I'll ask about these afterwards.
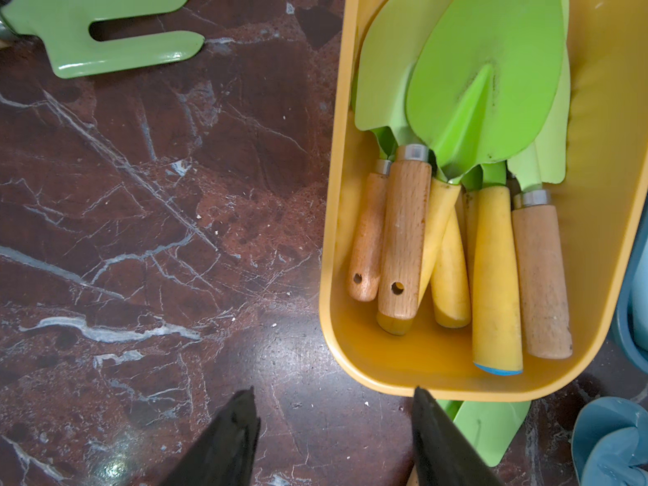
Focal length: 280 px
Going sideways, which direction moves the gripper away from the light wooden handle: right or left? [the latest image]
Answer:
left
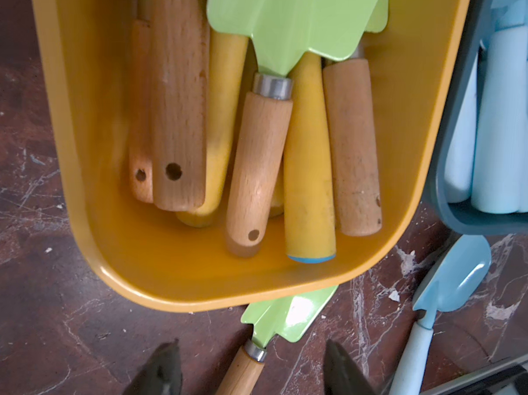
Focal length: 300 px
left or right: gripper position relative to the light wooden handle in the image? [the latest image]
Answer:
left
